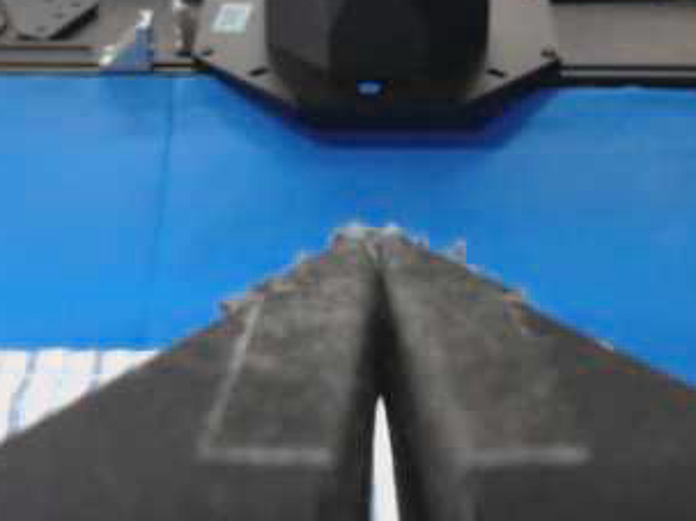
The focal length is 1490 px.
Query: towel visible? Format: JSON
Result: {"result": true}
